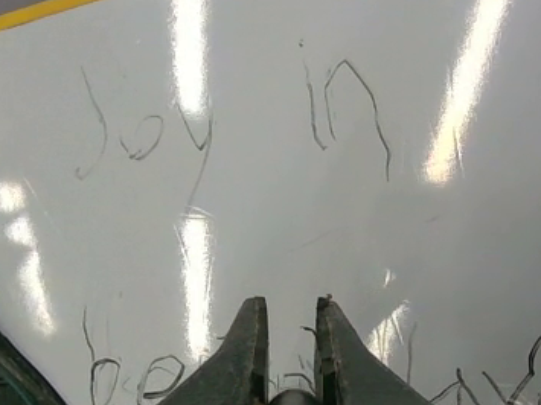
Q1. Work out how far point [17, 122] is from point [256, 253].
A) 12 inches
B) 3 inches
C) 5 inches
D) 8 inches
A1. C

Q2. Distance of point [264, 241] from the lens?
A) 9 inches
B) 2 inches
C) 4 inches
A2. A

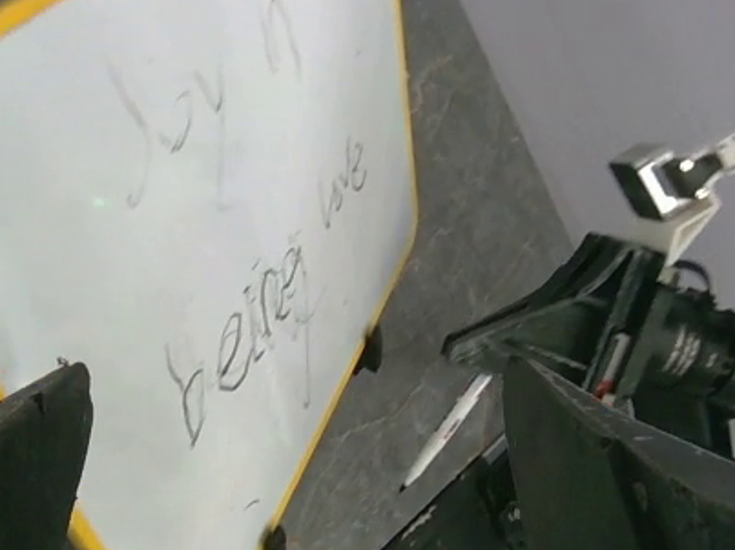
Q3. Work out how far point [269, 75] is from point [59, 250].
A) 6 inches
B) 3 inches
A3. A

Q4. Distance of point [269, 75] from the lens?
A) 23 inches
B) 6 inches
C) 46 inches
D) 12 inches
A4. D

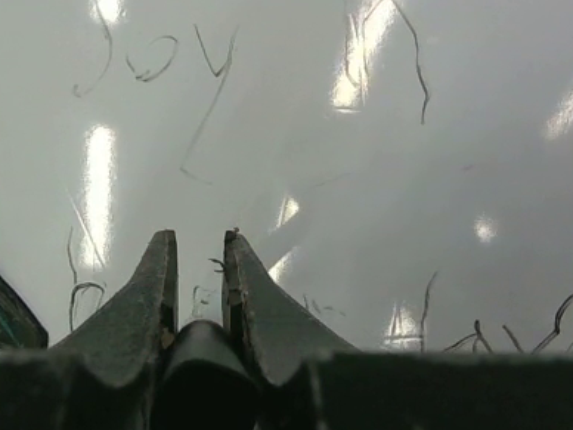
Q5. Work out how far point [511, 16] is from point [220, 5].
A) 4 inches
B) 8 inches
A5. A

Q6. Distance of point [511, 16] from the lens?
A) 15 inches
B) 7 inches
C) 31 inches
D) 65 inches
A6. B

